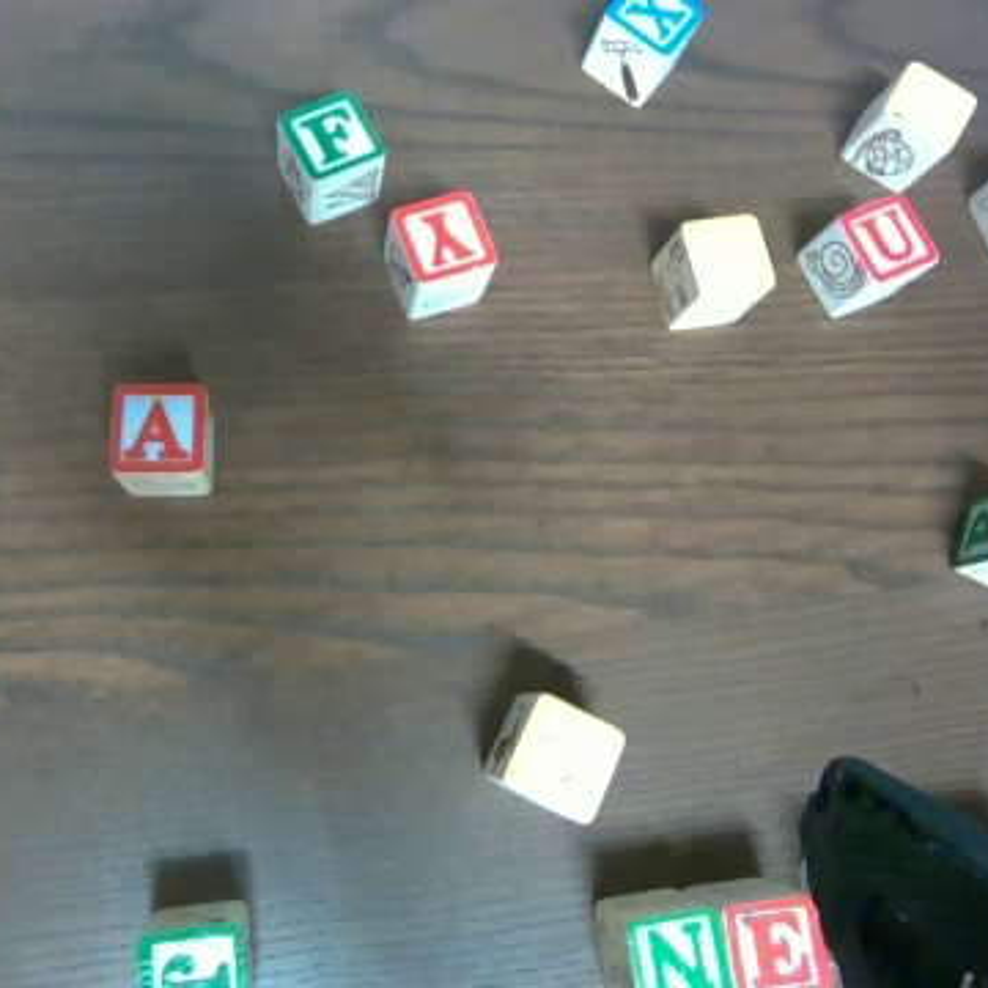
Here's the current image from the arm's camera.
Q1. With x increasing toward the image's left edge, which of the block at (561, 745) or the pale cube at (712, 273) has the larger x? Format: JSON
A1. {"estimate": "the block"}

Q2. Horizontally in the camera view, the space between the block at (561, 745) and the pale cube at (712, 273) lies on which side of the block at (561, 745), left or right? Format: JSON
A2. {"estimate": "right"}

